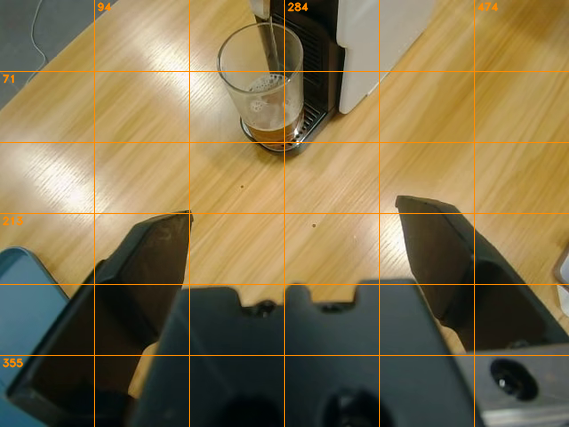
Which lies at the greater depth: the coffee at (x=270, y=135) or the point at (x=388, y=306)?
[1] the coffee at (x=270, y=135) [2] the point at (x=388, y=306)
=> [1]
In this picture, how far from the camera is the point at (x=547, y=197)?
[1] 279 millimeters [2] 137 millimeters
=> [1]
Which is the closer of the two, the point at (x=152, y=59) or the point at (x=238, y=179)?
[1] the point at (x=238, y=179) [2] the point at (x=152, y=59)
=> [1]
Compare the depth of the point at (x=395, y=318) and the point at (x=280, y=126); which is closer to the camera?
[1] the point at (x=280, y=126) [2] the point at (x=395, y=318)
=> [2]
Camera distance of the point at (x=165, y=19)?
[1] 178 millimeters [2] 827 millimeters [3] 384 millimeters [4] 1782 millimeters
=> [3]
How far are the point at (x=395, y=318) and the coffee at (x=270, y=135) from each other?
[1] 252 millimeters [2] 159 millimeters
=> [1]
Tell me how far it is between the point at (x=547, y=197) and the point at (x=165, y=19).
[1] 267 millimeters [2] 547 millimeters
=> [2]
